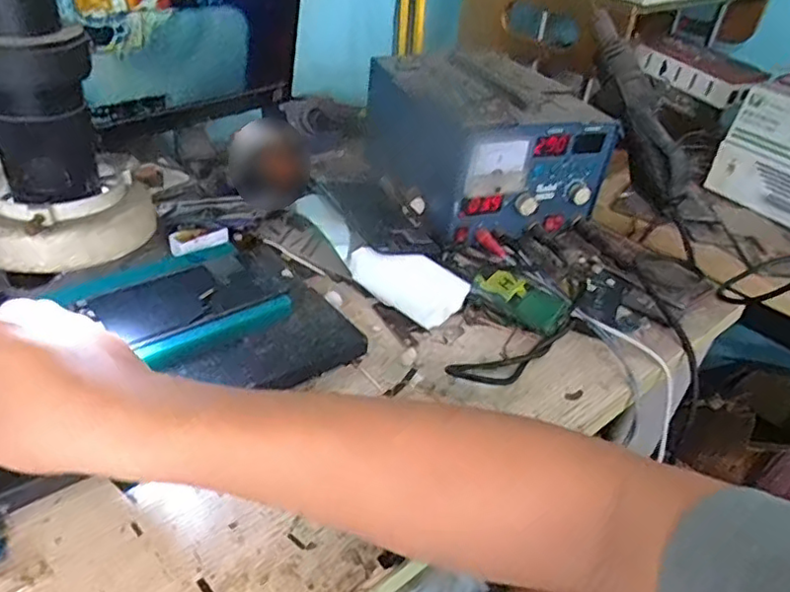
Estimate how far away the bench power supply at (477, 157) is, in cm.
69.4
